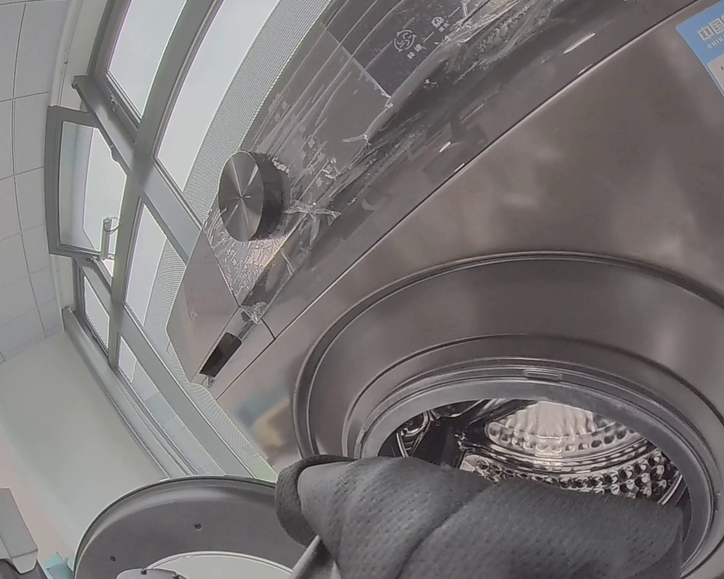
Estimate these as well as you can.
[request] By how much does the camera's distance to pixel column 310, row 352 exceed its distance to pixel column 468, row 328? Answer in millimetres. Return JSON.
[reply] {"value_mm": 66}
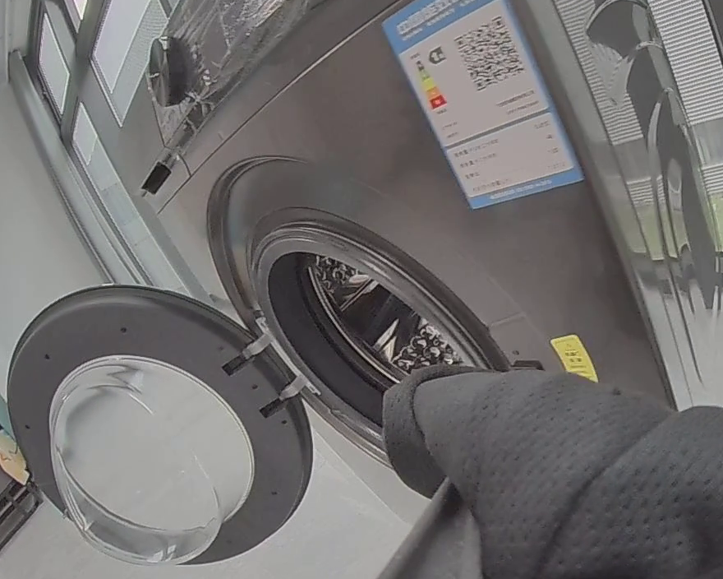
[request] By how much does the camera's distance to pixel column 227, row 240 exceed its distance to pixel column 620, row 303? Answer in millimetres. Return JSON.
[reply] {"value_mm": 293}
